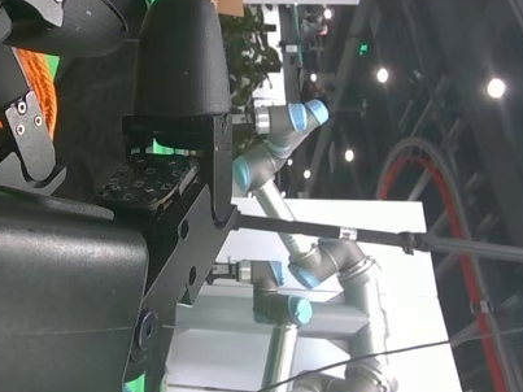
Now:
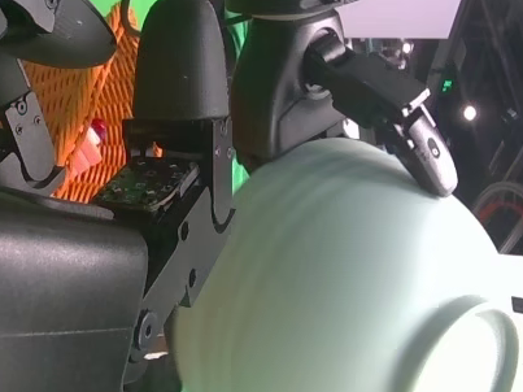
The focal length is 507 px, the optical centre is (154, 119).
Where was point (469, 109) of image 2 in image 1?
[382, 72]
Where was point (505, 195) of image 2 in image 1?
[412, 150]
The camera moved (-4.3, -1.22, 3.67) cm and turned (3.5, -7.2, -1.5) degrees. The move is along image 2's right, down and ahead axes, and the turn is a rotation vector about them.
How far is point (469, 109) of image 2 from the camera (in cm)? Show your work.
In image 1: (382, 72)
Lens distortion: small
With the camera's turn undone = (382, 72) rotated by (-3.5, 7.2, 1.5) degrees = (463, 108)
Disparity in x = 463 - 469 = -6 px, too small to triangulate
Depth: about 434.8 cm
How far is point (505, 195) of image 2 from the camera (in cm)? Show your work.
In image 1: (412, 150)
Lens distortion: too large to triangulate
Depth: about 377.2 cm
